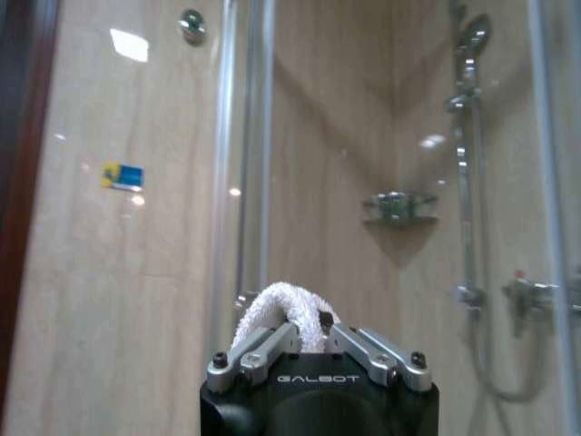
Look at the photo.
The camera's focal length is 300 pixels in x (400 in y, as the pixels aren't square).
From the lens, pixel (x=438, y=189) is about 124.5 cm away.
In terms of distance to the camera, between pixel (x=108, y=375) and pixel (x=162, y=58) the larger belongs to pixel (x=162, y=58).
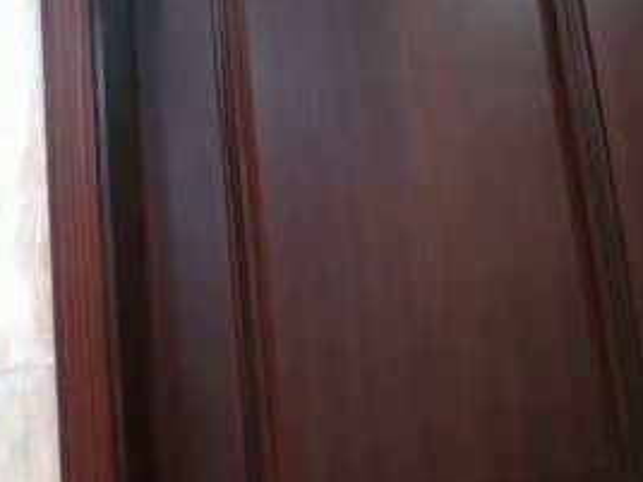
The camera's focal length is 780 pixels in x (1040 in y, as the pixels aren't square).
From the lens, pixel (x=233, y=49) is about 106.2 cm away.
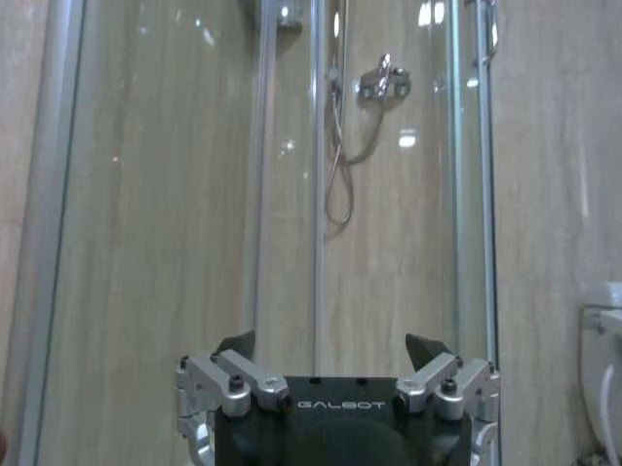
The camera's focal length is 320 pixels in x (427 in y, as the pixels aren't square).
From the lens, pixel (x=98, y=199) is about 50.2 cm away.
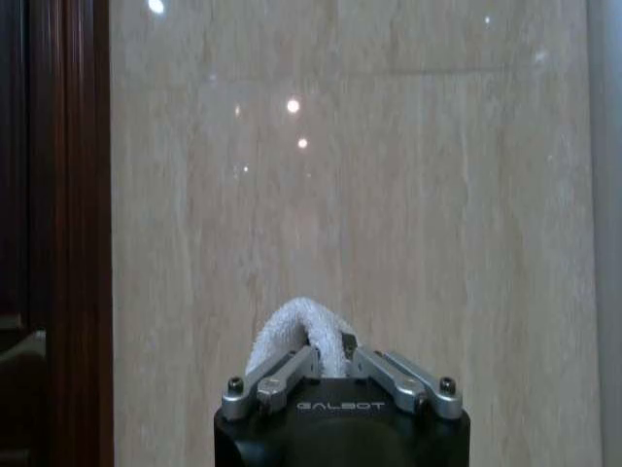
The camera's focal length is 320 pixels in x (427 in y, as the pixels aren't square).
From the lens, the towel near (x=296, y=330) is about 18.7 cm away.
